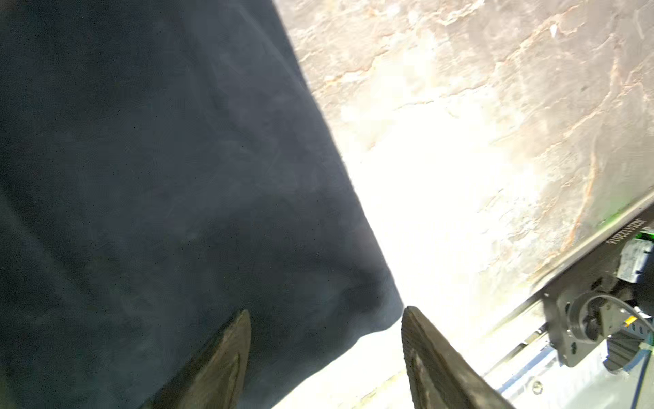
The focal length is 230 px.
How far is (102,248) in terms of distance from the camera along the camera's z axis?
0.092m

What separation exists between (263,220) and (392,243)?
7.5cm

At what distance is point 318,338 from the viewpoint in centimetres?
12.5

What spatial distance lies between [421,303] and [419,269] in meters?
0.022

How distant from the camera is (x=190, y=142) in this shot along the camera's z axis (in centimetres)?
9.6

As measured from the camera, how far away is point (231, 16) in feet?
0.318

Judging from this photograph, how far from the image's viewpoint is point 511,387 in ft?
0.569

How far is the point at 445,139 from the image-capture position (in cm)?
13.7

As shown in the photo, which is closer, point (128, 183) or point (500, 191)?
point (128, 183)

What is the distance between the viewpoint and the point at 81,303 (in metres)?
0.091

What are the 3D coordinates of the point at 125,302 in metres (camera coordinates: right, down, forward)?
(-0.084, 0.041, 0.096)

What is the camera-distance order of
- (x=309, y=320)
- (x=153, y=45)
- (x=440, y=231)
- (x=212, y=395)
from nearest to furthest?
(x=212, y=395) < (x=153, y=45) < (x=309, y=320) < (x=440, y=231)

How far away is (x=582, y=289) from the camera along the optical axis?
6.76 inches

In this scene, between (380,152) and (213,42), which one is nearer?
(213,42)

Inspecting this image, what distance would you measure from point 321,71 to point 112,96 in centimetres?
8.6

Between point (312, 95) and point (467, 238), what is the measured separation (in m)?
0.128

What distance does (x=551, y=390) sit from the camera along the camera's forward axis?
7.35 inches

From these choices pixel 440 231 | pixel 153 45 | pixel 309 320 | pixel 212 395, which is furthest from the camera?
pixel 440 231

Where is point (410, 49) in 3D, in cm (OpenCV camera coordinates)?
(4.6, -7.5, 12.4)

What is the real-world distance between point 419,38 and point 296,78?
0.240 ft

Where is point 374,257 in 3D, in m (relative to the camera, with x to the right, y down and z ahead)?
(0.027, 0.032, 0.130)

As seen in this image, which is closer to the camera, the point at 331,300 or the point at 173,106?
the point at 173,106

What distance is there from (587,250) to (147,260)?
0.300 metres
